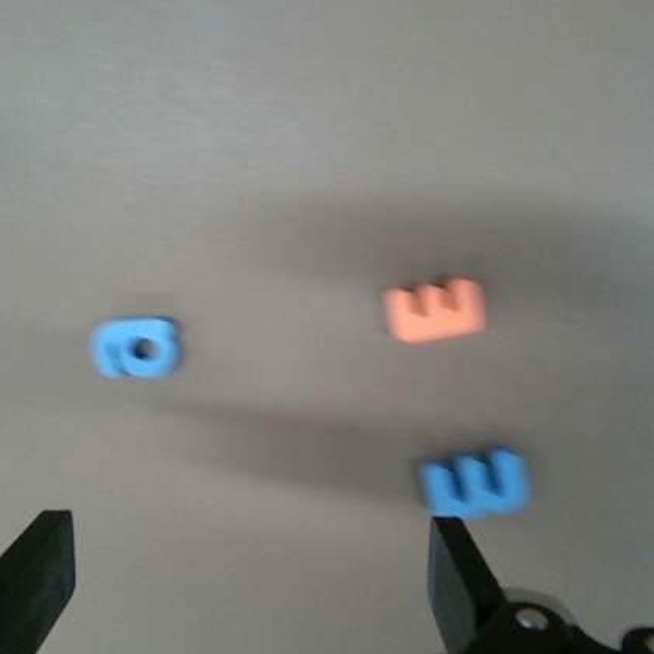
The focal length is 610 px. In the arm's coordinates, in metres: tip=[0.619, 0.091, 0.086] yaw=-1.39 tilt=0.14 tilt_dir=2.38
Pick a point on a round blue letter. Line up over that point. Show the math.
Round blue letter: pixel (138, 347)
Spot straight below the gripper: (290, 428)
Offset right in the image ≈ -0.063 m
Offset up in the image ≈ 0.034 m
Image right, in the arm's axes = (cos(yaw), sin(yaw)) = (cos(-1.39), sin(-1.39)) = (0.180, -0.984)
Image up, in the arm's axes = (-sin(yaw), cos(yaw)) = (0.984, 0.180)
Move = offset right · image right + offset up · image up = -0.063 · (0.180, -0.984) + 0.034 · (0.984, 0.180) = (0.022, 0.068) m
Target = tip + move = (0.619, 0.091) + (0.022, 0.068) = (0.641, 0.159) m
Distance to move = √(0.022² + 0.068²) = 0.071 m
Lined up to begin with (within 0.02 m)? 0.071 ≥ 0.02, so no
